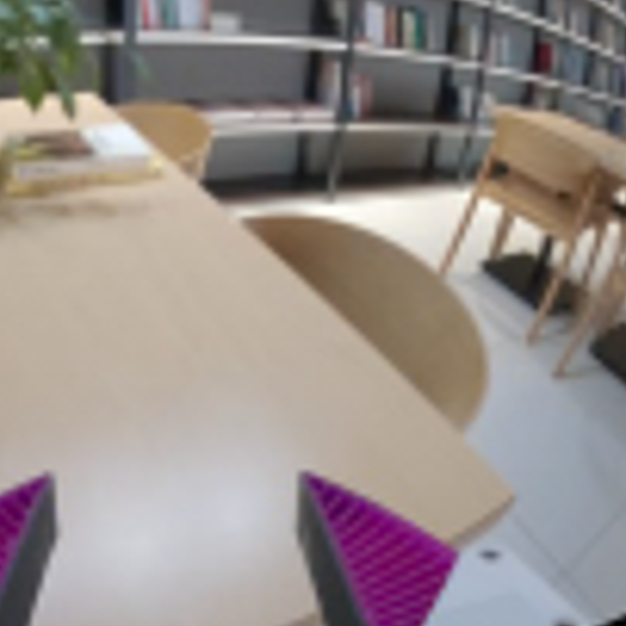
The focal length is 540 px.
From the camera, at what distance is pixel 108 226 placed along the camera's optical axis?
60.4 cm

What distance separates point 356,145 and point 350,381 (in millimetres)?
2824

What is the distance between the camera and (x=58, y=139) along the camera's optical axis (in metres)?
0.727

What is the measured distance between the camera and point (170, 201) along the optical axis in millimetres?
692

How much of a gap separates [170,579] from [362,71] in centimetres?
294.1

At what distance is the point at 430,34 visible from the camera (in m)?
2.765

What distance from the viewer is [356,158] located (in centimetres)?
312.0

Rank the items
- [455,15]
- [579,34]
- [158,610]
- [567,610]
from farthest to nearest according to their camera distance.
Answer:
[579,34], [455,15], [158,610], [567,610]

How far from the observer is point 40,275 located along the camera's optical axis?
0.492 metres

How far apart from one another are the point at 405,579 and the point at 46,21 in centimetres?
66.4

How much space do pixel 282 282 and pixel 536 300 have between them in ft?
6.423

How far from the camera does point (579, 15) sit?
3.529 m

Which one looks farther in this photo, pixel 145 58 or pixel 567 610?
pixel 145 58

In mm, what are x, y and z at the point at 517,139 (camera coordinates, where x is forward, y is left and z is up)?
(1907, -821, 627)

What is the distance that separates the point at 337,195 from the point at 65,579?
273.4 centimetres

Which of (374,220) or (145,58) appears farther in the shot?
(374,220)

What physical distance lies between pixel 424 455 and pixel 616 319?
7.553ft

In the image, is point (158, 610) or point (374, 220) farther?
point (374, 220)

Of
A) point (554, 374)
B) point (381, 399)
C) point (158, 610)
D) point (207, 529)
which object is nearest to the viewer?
point (158, 610)

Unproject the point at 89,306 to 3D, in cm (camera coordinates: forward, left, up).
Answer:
(46.8, 20.3, 0.4)

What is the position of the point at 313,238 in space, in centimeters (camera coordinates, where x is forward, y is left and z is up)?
(76.1, -0.2, 10.3)

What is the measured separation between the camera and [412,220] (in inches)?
109.34

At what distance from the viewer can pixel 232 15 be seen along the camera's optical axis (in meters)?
2.133
